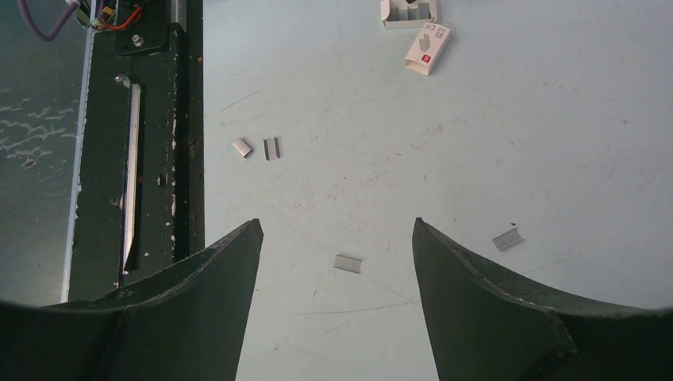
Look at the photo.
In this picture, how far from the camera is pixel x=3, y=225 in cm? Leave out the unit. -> 39.7
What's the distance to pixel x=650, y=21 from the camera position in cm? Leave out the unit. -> 37.4
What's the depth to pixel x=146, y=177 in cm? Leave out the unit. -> 39.4
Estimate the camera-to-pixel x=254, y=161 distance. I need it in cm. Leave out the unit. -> 38.6
